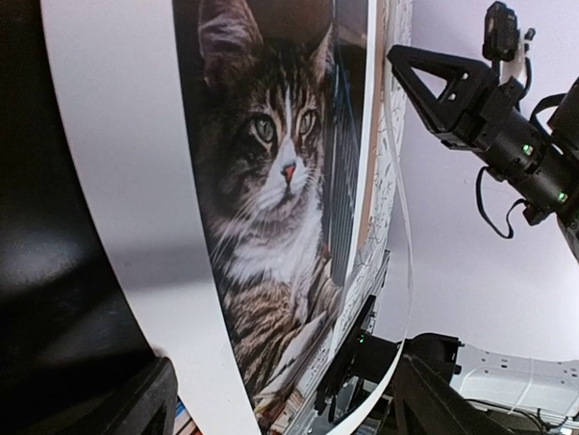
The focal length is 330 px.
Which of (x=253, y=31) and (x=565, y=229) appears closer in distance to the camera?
(x=253, y=31)

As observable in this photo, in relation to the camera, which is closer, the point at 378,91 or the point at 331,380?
the point at 378,91

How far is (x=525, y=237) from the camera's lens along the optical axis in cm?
46.1

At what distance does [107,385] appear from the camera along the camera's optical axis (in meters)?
0.073

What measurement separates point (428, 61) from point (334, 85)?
12.1 cm

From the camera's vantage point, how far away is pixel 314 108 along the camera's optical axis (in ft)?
0.494

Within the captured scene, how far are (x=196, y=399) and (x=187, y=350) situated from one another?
3.0 centimetres

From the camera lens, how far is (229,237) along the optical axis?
0.113m

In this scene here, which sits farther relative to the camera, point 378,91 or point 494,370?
point 494,370

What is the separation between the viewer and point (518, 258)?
0.482 m

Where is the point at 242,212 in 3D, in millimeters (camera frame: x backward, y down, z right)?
(-117, -2, -17)

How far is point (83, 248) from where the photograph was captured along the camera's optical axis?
0.202ft

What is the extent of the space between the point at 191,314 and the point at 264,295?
53 millimetres

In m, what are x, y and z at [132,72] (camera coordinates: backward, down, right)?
(-0.062, -0.032, -0.035)

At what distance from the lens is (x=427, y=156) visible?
0.471 meters

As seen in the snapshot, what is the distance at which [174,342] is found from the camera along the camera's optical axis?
9.7 cm

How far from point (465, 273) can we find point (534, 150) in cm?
38.0

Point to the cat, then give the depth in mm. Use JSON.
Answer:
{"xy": [268, 177], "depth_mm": 129}
